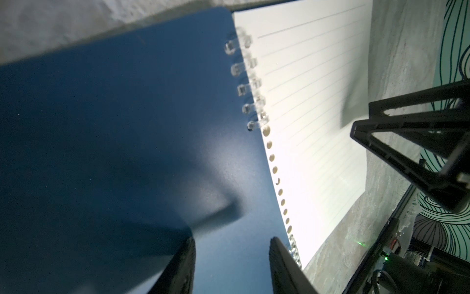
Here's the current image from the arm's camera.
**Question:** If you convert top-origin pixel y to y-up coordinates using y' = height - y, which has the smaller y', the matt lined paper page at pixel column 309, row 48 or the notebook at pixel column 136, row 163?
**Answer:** the notebook

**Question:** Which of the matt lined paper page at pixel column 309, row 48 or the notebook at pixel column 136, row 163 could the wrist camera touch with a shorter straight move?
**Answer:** the notebook

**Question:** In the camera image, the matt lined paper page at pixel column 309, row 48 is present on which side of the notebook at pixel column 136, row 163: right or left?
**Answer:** right

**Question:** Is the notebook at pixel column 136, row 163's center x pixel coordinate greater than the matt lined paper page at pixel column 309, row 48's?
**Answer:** no

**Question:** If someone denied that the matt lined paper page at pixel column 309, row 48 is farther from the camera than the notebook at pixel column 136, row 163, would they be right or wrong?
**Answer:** wrong

